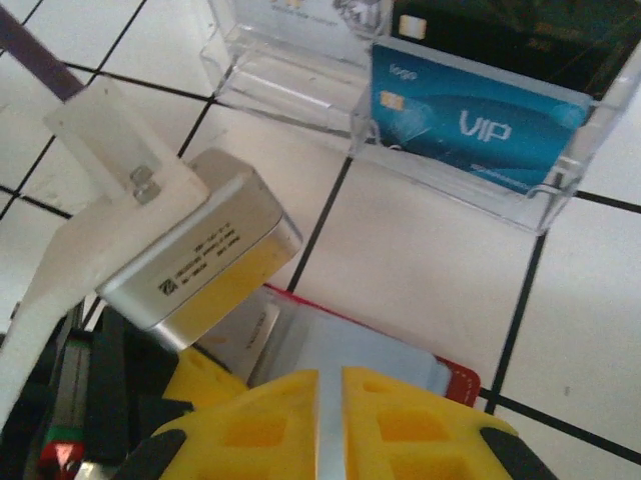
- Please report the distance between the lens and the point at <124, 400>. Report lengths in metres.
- 0.096m
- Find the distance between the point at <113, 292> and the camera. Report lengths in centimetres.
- 7.5cm
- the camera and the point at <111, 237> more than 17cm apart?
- No
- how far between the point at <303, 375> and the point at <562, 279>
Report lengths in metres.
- 0.138m
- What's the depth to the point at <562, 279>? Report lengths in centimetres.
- 16.9cm
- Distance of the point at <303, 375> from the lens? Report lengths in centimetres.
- 8.4cm
